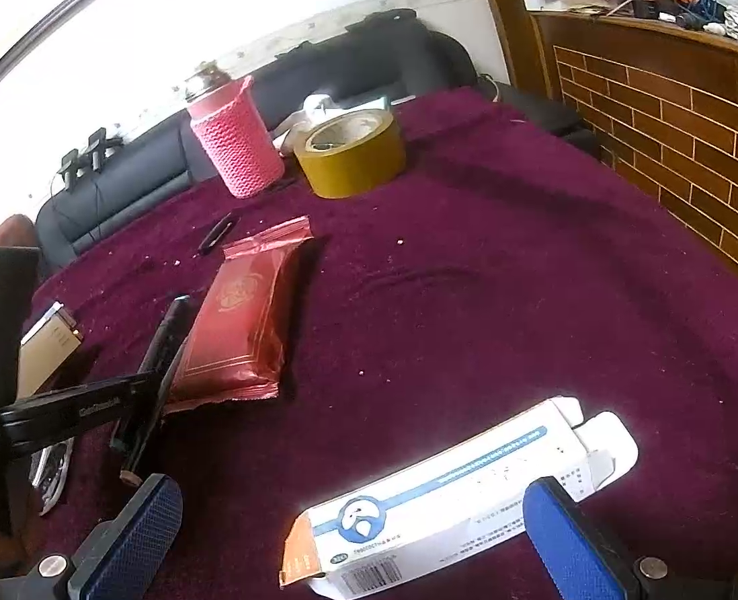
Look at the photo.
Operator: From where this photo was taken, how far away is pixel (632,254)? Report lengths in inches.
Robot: roughly 8.7 in
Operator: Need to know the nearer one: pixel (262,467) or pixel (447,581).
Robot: pixel (447,581)
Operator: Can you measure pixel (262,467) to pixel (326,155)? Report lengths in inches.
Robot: roughly 11.4 in
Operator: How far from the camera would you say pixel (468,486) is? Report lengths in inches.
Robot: roughly 5.5 in
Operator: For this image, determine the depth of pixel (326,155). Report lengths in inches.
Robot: roughly 14.9 in
